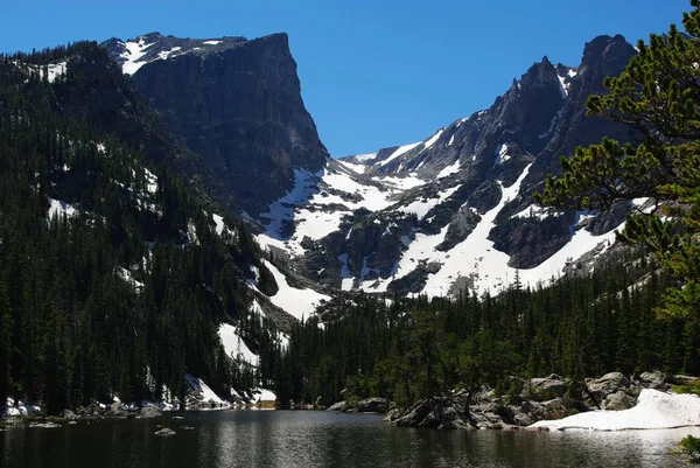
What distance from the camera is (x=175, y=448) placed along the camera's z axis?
211 ft

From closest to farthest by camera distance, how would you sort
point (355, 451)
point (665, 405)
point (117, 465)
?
point (117, 465) < point (355, 451) < point (665, 405)

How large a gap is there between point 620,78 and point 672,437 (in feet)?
178

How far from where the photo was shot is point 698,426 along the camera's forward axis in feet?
231

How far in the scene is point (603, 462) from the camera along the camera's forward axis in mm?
50594

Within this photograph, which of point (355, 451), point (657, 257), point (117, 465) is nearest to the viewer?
point (657, 257)

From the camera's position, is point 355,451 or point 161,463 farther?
point 355,451

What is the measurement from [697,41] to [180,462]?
1917 inches

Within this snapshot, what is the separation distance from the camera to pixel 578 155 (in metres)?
22.3

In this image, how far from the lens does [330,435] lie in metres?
79.6

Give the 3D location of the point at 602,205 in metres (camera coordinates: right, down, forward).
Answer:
(8.42, -0.93, 22.28)

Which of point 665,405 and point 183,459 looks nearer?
point 183,459

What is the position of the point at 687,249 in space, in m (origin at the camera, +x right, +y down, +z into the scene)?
(9.21, 0.41, 18.23)

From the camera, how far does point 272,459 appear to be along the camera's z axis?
5834cm

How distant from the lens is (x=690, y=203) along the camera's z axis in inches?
737

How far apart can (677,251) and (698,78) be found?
20.6 ft

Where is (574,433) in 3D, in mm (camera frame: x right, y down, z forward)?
(24963, 22175, 74312)

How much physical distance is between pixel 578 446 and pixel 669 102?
4820 centimetres

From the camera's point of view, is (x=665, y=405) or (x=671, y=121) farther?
(x=665, y=405)

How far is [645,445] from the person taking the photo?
5931cm

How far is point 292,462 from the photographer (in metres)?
56.3

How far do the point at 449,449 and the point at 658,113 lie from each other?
48.2 meters

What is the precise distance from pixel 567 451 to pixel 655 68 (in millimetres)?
45404
